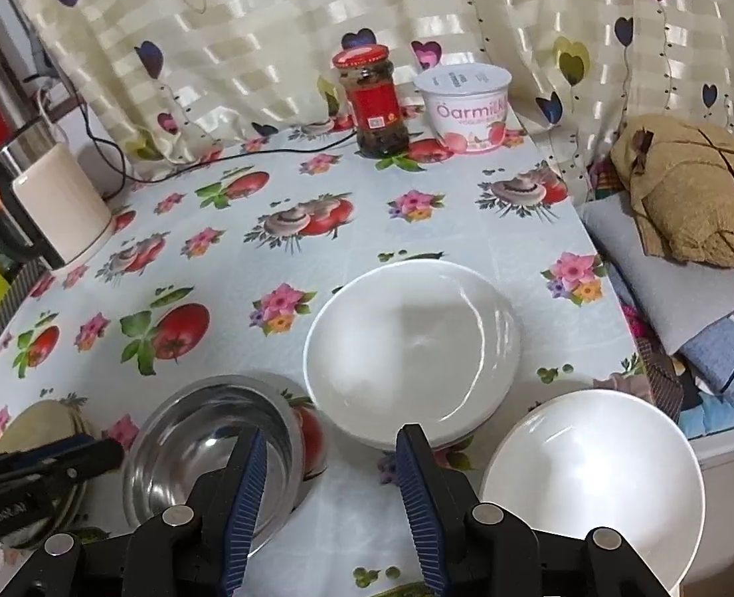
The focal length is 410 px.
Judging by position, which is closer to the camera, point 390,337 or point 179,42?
point 390,337

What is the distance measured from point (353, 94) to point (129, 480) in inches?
17.07

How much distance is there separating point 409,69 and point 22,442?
25.86 inches

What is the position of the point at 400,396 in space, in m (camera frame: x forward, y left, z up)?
(0.207, -0.018, -0.050)

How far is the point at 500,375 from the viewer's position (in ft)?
0.59

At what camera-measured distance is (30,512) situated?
0.357 feet

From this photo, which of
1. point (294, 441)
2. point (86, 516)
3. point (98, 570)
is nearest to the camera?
point (98, 570)

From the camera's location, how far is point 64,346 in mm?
389

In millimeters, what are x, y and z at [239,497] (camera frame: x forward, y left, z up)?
(80, 28, -44)

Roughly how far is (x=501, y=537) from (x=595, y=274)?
27.3cm

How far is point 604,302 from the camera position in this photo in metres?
0.27

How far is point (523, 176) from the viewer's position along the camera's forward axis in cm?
40.2

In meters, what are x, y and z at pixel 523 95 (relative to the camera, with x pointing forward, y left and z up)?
(0.481, -0.217, 0.277)

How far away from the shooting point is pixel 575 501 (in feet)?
0.56

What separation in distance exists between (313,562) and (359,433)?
9.5 cm

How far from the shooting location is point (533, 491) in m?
0.17

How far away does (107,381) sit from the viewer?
332mm

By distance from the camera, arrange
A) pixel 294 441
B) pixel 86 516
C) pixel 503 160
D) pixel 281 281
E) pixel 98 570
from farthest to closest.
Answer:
pixel 503 160 > pixel 281 281 > pixel 86 516 > pixel 294 441 > pixel 98 570

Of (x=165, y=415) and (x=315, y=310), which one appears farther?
(x=315, y=310)

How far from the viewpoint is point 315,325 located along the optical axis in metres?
0.22

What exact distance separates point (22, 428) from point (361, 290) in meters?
0.36

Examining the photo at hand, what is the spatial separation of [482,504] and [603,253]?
1.979 ft

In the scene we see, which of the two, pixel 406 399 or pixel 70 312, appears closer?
pixel 406 399
